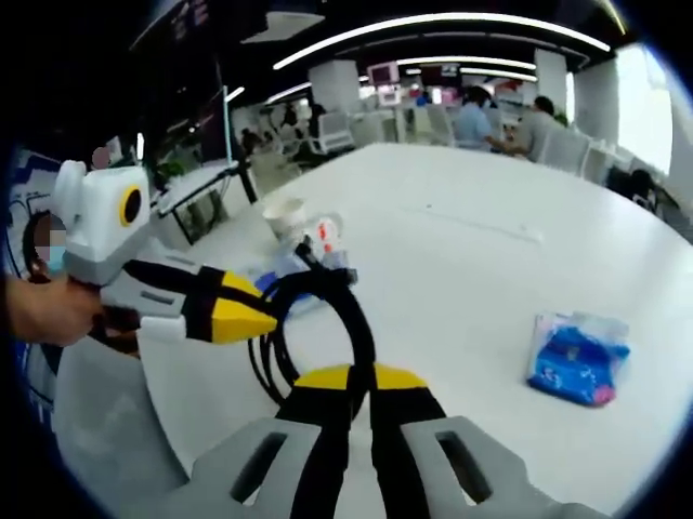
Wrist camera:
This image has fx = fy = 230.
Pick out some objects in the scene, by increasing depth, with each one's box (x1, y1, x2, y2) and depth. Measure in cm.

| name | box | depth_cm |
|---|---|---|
| blue plastic packet | [253, 251, 349, 315] | 33.4 |
| white paper cup | [263, 198, 306, 240] | 34.0 |
| white office chair | [484, 108, 505, 141] | 189.0 |
| computer monitor | [367, 62, 400, 86] | 241.4 |
| computer monitor | [377, 85, 402, 106] | 273.7 |
| white office chair | [309, 112, 355, 155] | 281.5 |
| white office chair | [278, 124, 301, 158] | 321.4 |
| white office chair | [413, 107, 434, 142] | 429.8 |

